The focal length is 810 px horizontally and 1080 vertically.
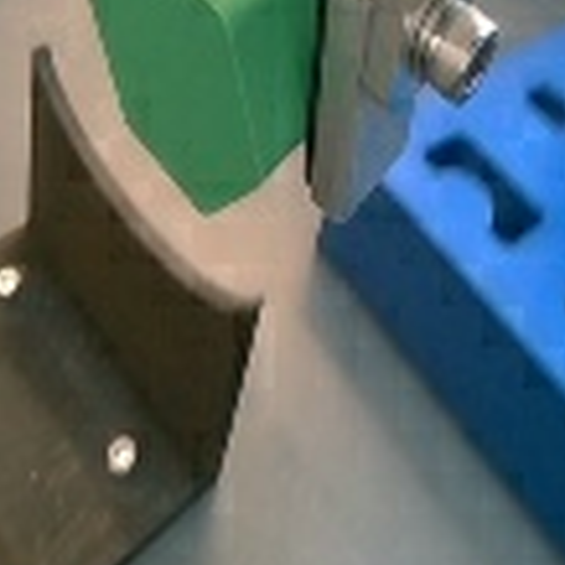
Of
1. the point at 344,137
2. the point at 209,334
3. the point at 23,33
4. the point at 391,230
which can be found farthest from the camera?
the point at 23,33

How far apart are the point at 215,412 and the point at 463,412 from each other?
0.118 metres

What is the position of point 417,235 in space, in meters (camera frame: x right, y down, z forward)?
(0.055, -0.015, 0.342)

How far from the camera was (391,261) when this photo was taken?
35.7cm

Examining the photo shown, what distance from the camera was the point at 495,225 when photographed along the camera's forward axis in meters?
0.381

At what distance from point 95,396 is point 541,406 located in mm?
169

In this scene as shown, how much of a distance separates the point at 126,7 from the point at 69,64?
0.304 m

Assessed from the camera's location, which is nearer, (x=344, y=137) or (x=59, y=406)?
(x=344, y=137)

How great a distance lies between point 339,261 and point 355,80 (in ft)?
0.851

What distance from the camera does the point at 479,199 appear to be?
14.05 inches

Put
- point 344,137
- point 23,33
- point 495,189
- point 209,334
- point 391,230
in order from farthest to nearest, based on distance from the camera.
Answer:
point 23,33, point 495,189, point 391,230, point 209,334, point 344,137

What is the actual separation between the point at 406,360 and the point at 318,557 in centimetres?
9.1

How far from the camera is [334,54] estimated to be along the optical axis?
0.122 meters

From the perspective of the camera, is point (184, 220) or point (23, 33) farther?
point (23, 33)

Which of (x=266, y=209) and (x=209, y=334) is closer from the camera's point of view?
(x=209, y=334)

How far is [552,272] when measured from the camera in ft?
1.120

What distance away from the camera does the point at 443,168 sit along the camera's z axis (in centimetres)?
38.4

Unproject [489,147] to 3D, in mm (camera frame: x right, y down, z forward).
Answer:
(95, -47, 381)

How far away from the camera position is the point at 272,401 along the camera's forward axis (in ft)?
1.094

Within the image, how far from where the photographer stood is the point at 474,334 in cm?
33.2

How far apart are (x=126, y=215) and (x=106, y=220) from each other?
1.1cm

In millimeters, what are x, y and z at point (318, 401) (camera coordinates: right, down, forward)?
(14, 37, 340)

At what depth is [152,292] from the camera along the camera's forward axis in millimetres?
288
